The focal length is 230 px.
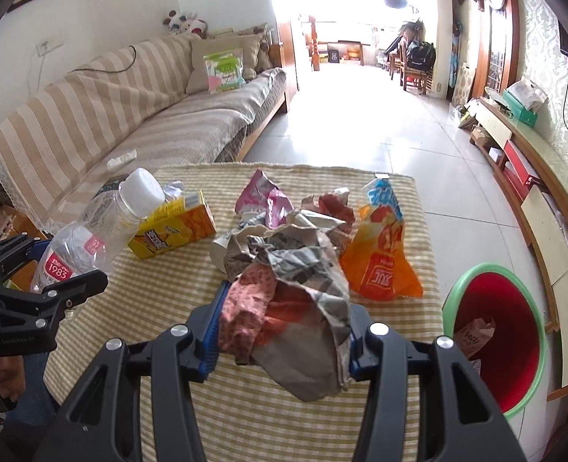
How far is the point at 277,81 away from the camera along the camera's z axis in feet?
4.289

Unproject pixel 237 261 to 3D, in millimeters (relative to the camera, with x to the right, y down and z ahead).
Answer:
(-25, 16, 122)

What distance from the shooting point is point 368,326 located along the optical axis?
77mm

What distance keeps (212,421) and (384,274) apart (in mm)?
237

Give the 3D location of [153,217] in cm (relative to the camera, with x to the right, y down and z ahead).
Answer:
(-17.8, -1.8, 28.0)

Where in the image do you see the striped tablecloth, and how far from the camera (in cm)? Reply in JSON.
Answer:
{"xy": [243, 424], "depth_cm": 16.4}

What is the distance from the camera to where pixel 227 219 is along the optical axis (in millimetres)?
344

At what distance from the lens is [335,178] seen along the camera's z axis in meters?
0.385

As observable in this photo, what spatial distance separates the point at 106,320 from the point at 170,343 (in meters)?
0.289

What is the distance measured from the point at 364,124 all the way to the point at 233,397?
1.741 m

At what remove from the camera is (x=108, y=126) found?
2.464 feet

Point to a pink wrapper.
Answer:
[266,202]

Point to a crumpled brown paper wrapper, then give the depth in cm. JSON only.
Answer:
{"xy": [300, 292], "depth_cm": 7.4}

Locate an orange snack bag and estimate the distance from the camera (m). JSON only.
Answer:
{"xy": [382, 254], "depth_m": 0.231}

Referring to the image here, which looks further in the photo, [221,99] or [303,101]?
[303,101]

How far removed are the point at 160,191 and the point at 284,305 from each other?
0.117 metres

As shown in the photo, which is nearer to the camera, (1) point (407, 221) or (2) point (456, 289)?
(2) point (456, 289)

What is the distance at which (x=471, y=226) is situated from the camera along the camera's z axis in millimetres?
818

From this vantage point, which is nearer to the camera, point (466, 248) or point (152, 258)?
point (152, 258)

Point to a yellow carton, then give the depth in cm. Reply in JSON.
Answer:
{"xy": [172, 228], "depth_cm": 29.1}

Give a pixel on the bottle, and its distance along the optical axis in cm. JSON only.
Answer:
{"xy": [93, 236], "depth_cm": 11.9}

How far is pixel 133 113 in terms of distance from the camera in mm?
875

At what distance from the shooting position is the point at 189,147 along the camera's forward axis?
26.16 inches
